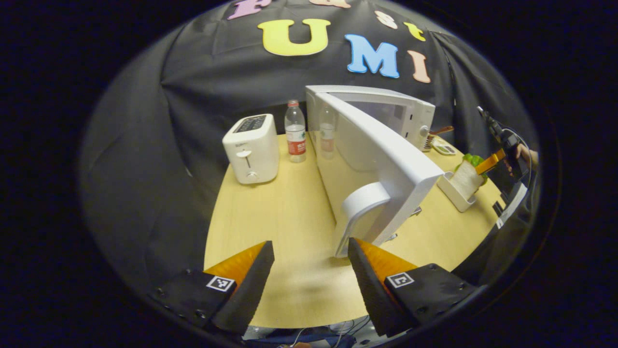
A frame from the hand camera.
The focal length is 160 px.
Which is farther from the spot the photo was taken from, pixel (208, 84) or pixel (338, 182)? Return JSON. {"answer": "pixel (208, 84)"}
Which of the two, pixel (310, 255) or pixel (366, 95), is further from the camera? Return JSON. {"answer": "pixel (366, 95)"}
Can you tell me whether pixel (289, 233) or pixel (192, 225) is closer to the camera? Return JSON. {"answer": "pixel (289, 233)"}
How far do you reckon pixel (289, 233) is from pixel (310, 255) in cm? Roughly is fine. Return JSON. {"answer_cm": 7}
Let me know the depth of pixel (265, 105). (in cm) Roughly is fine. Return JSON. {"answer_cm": 62}
